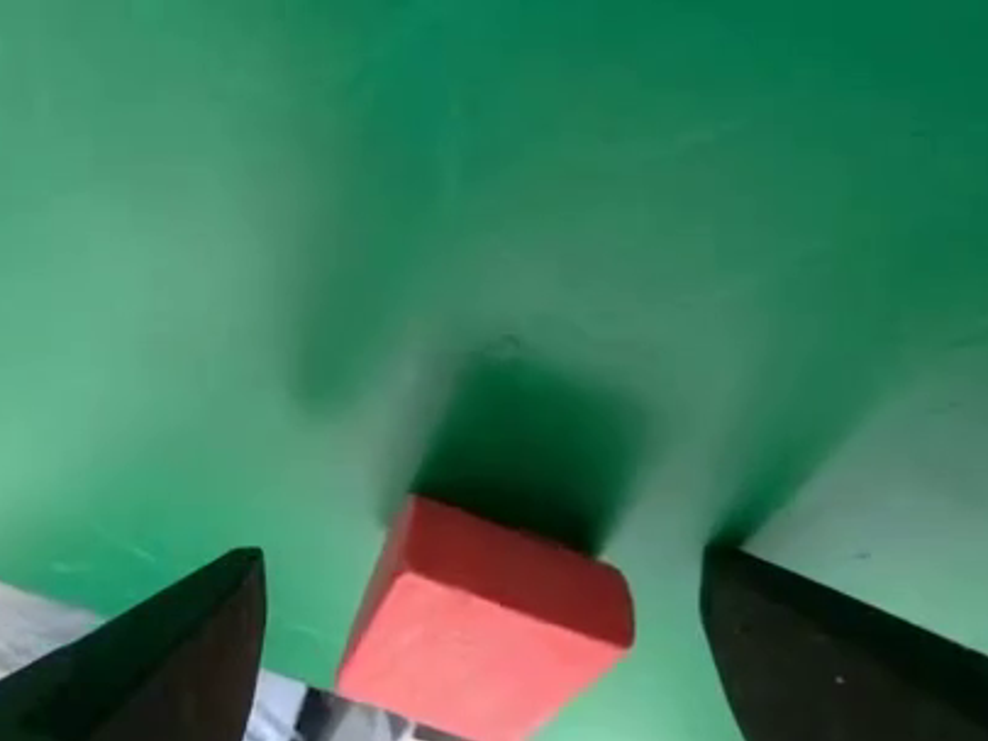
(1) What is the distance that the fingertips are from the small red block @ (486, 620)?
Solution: Around 1.2 cm.
